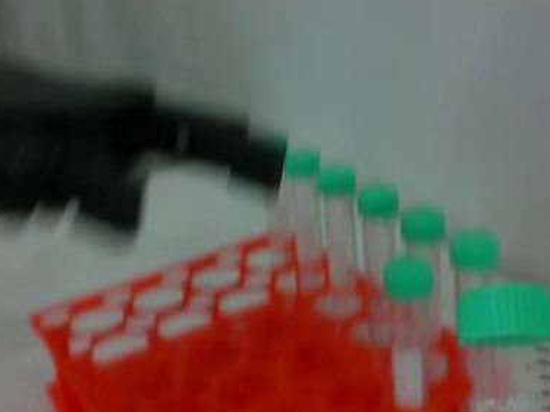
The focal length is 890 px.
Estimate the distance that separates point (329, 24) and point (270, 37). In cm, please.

Roughly 9 centimeters

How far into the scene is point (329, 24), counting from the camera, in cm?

Roughly 70 centimeters

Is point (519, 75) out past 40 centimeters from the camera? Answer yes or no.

Yes

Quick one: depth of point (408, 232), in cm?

Roughly 42 centimeters

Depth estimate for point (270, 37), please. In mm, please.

Roughly 783 millimeters

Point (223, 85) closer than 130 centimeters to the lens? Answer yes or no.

Yes

